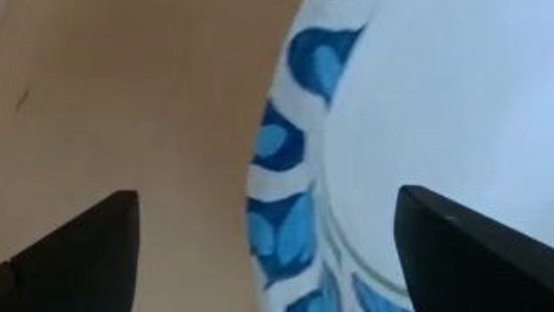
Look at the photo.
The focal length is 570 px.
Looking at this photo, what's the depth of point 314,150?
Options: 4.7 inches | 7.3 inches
4.7 inches
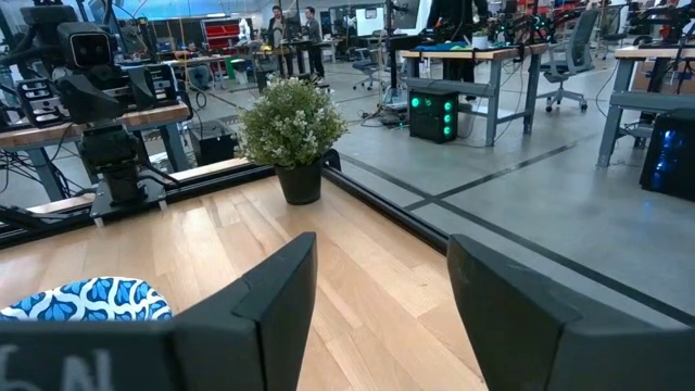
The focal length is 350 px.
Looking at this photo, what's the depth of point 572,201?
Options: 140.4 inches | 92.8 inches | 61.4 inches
92.8 inches
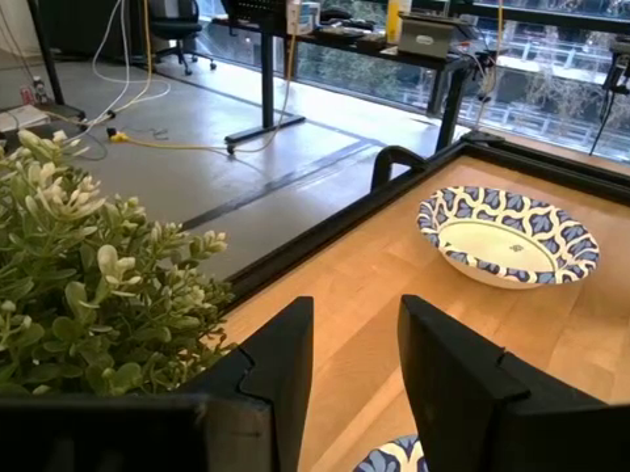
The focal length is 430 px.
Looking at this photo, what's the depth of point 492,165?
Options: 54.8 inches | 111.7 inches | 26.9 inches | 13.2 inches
26.9 inches
